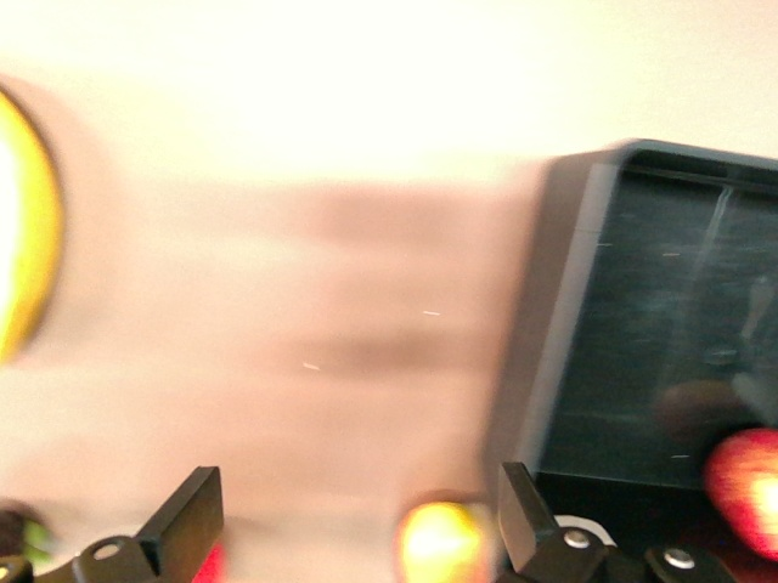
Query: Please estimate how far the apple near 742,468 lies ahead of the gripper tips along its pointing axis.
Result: 13 centimetres
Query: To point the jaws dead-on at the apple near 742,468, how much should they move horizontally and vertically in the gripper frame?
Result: 24 centimetres to the right, then 6 centimetres down
